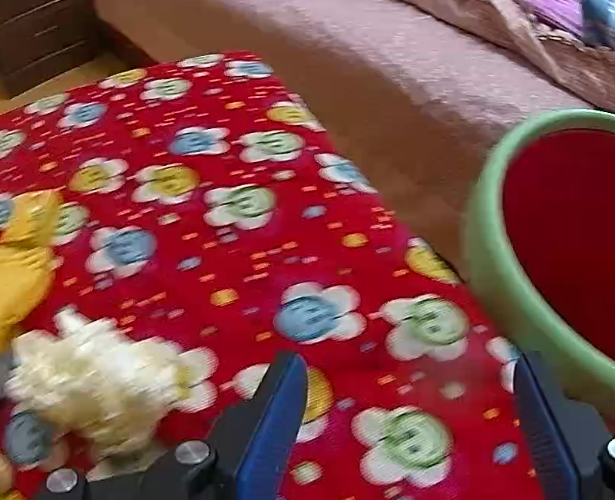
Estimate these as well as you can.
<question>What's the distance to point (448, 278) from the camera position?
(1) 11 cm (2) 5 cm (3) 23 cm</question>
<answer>3</answer>
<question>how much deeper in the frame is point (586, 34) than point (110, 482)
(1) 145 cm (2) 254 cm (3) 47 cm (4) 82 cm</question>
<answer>3</answer>
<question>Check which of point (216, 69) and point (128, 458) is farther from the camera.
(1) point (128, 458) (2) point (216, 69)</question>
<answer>2</answer>
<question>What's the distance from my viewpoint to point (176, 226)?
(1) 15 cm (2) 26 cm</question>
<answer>2</answer>
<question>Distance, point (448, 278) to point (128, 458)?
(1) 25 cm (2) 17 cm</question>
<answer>2</answer>
